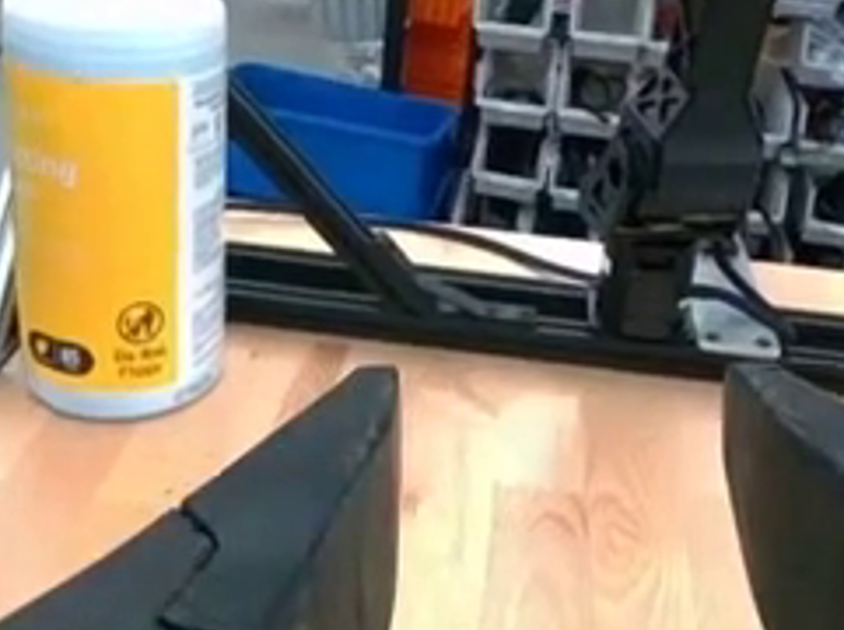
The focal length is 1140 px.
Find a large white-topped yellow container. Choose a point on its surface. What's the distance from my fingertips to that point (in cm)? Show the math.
Where the fingertips would meet: pixel (559, 408), depth ≈ 10.9 cm
Large white-topped yellow container: pixel (113, 36), depth ≈ 51.4 cm
Ahead = object depth − fingertip depth = 51.4 − 10.9 = 40.5 cm
Right of the fingertips ≈ -16.3 cm
Down from the fingertips ≈ -10.0 cm
Distance = √(ahead² + right² + down²) = √(40.5² + (-16.3)² + (-10.0)²) = 44.8 cm
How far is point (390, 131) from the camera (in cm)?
233.3
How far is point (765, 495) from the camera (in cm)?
9.4
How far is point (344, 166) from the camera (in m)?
2.341
